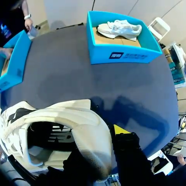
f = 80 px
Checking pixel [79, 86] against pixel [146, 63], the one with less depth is pixel [79, 86].
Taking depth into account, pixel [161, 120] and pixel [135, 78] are 338 mm apart.
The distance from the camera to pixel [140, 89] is 384 mm.
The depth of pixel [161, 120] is 371 mm.
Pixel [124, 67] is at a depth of 392 mm.
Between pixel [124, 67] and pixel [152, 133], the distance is 427 mm.
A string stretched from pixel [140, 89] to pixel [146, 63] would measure 194 mm.
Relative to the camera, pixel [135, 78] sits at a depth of 389 mm.
